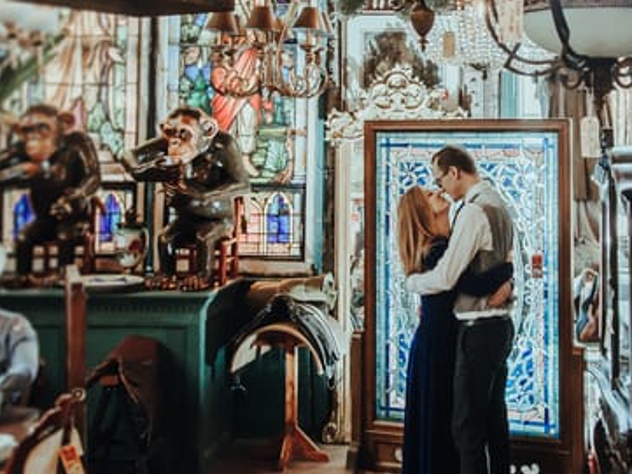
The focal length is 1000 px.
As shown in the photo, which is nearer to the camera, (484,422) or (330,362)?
(484,422)

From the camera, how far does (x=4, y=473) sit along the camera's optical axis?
9.35 ft

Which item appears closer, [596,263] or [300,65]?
[596,263]

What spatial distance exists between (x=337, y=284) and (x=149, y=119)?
2473 millimetres

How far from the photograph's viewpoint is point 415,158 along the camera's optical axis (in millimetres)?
5419

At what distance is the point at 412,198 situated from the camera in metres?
5.20

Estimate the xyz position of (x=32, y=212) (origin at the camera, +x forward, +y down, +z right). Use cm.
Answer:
(264, -6, -73)

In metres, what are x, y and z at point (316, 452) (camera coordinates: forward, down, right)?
(6.40, 1.37, 0.01)

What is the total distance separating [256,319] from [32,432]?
3552mm

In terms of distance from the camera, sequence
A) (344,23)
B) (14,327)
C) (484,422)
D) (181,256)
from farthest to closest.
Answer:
(344,23) > (181,256) > (484,422) > (14,327)

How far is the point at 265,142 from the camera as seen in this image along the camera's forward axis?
710 cm

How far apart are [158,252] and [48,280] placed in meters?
2.87

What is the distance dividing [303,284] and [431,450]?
213cm

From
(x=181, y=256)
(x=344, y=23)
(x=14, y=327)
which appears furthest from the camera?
(x=344, y=23)

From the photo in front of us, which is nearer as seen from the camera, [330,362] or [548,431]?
[548,431]

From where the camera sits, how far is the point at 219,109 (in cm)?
710

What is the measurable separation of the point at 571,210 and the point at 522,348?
2.58 ft

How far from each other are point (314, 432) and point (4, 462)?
428 cm

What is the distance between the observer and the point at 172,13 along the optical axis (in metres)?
3.10

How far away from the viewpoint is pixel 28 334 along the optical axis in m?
2.79

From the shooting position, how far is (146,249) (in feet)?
12.4

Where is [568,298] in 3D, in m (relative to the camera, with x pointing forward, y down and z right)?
(5.08, 0.32, 1.30)

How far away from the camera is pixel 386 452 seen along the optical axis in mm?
5486
